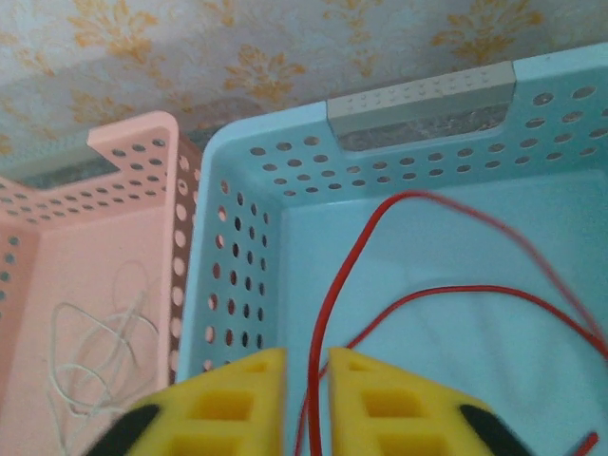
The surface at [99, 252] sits 29.1 cm from the camera.
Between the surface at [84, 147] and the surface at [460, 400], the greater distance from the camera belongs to the surface at [84, 147].
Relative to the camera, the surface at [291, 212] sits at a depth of 24.8 cm.
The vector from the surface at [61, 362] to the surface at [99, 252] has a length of 8.3 cm.
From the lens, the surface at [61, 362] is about 26.7 cm away.
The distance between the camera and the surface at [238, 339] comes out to 18.9 cm.
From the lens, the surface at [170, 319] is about 16.2 cm away.
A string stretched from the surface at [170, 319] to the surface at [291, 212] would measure 11.1 cm.
